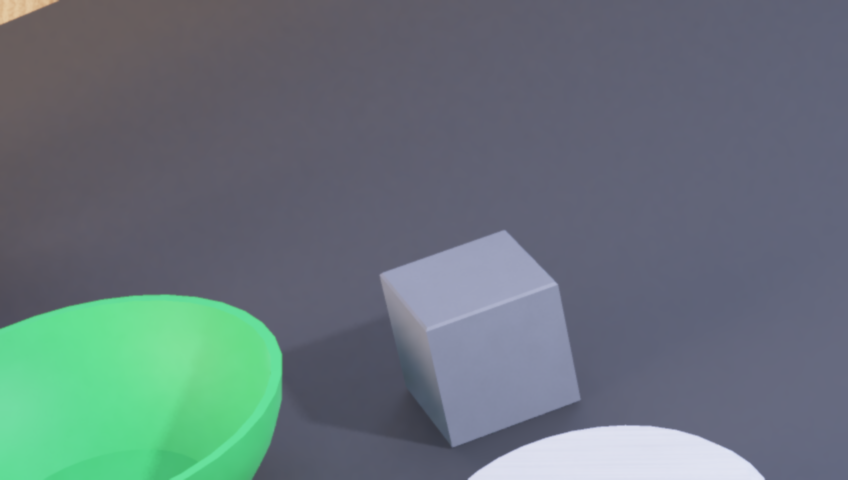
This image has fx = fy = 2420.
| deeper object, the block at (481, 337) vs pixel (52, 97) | Pixel (52, 97) |
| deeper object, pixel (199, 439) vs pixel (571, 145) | Pixel (571, 145) |
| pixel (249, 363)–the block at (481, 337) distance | 67 mm |
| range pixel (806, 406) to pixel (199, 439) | 171 mm |
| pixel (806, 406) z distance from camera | 657 mm |
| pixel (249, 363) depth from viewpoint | 679 mm |
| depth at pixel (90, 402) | 705 mm |
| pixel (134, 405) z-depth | 703 mm |
